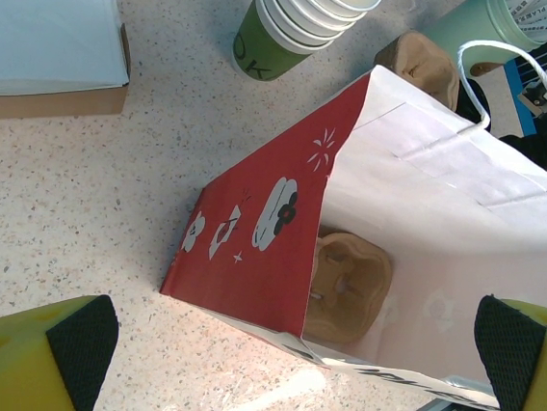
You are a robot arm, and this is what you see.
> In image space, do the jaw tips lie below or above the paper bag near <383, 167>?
In the photo, the jaw tips are below the paper bag near <383, 167>.
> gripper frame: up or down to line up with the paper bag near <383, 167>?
Move down.
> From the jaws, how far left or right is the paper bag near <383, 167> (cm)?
Just about 5.4 cm right.
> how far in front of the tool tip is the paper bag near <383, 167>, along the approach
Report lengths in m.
0.146 m more.
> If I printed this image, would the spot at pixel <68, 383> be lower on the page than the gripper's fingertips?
Yes.
